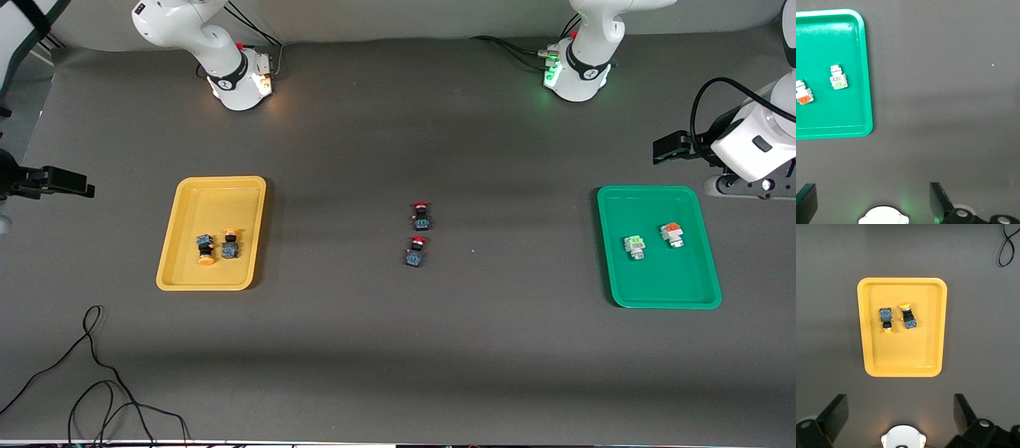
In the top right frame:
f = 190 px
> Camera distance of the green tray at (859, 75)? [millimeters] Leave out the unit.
531
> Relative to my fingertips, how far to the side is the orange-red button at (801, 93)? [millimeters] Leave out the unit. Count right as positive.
-217
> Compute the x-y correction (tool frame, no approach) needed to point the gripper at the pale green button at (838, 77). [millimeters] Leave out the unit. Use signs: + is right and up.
(-114, 149)
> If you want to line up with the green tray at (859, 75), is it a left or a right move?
left
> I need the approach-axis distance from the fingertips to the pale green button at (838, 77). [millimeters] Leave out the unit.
355
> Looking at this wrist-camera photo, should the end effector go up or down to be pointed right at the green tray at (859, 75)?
up
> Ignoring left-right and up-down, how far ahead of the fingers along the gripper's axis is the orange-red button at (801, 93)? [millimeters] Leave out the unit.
366
